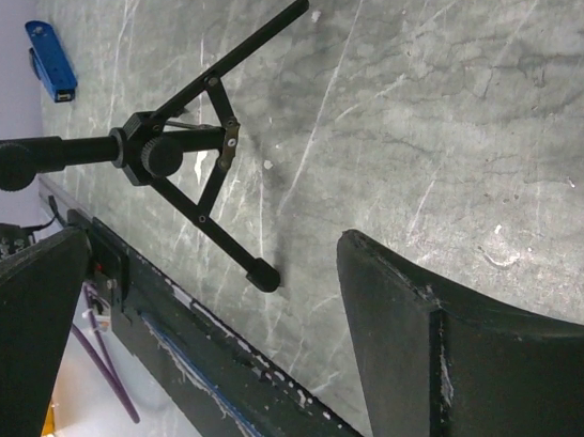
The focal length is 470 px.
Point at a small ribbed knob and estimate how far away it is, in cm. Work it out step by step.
Location: (163, 153)
Edge pixels: (143, 166), (181, 147)
Apparent size = sqrt((181 - 143)^2 + (166 - 147)^2) = 42 px
Actual size: about 2.2 cm
Distance from the camera = focal length * actual size / apparent size = 470 * 2.2 / 42 = 24.6 cm
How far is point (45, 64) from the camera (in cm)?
61.7
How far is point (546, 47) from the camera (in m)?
0.164
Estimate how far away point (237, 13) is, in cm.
30.9
